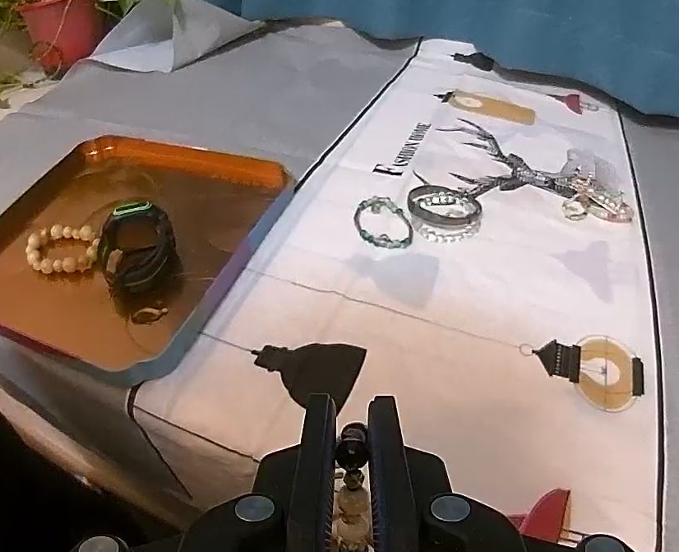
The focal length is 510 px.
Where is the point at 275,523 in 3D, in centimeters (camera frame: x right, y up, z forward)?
(-1.0, -4.0, 7.5)

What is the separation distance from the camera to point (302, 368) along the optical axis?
0.307m

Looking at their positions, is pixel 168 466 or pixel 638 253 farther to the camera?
pixel 638 253

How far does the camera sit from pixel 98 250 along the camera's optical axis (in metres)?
0.369

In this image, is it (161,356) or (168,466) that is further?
(168,466)

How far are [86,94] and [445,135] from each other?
20.03 inches

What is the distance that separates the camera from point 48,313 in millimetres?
337

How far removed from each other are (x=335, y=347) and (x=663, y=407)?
225 millimetres

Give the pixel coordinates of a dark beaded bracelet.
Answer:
(354, 507)

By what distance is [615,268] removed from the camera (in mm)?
379

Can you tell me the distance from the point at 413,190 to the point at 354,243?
0.092 meters

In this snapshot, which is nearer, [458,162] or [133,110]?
[458,162]

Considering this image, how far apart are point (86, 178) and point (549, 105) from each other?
1.903ft

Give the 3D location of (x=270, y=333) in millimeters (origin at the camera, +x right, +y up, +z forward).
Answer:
(-45, -37, 327)

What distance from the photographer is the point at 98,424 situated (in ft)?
1.098

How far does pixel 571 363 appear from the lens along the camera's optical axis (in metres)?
0.309

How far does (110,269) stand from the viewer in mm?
350

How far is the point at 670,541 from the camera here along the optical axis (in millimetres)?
211
